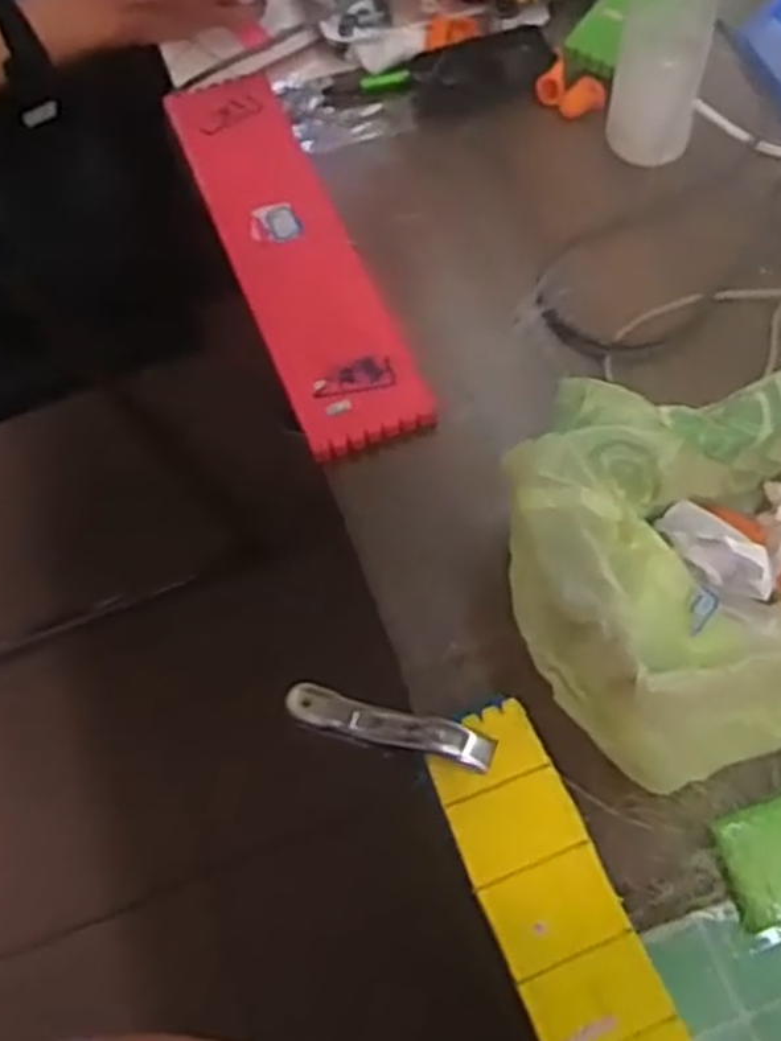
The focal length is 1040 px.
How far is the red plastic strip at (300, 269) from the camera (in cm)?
72.1
